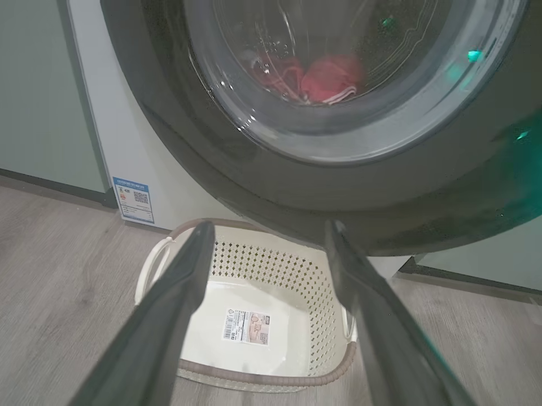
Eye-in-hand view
(1) Depth to the point at x=524, y=268, please. Use cm. Reply in plain English.
Solution: Its depth is about 56.9 centimetres.
(2) From the camera's viewpoint, is the point at x=33, y=243 closer in than the point at x=263, y=372? Return a boolean.
Solution: false
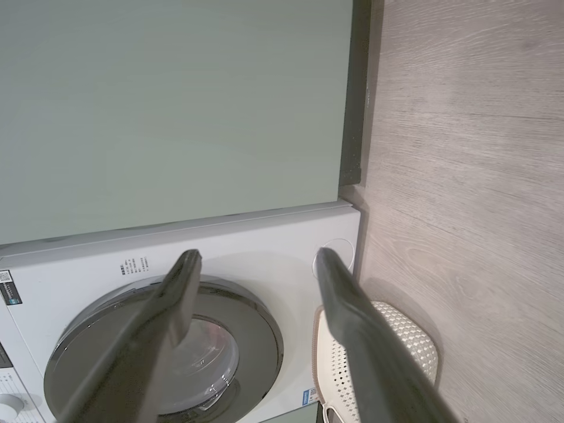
(3) Depth to the point at x=32, y=149, please. Use cm. Reply in plain English.
Solution: Its depth is about 41.3 centimetres.
(4) From the camera's viewpoint, is the point at x=269, y=61 closer in than the point at x=247, y=324? Return a boolean.
Solution: true
